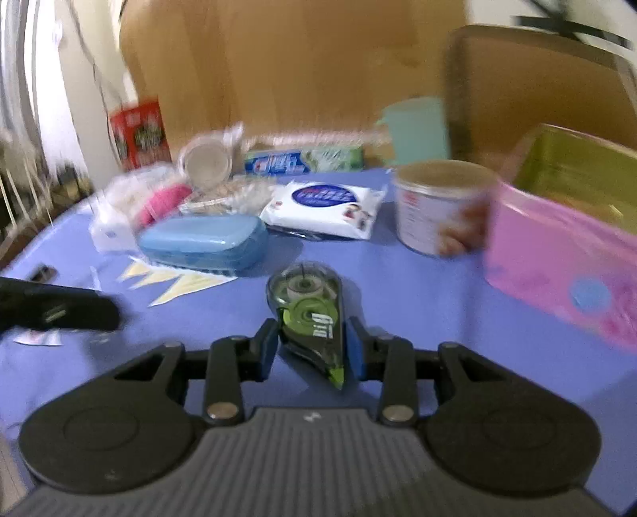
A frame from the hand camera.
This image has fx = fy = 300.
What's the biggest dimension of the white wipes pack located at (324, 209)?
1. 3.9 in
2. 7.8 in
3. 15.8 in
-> 1
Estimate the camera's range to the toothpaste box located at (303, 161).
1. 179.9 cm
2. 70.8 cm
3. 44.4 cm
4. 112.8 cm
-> 3
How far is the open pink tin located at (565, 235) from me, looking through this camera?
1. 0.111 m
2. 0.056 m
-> 1
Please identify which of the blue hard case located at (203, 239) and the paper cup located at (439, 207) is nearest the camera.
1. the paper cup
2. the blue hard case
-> 1
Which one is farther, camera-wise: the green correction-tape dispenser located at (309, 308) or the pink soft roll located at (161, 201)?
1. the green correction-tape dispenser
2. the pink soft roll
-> 2
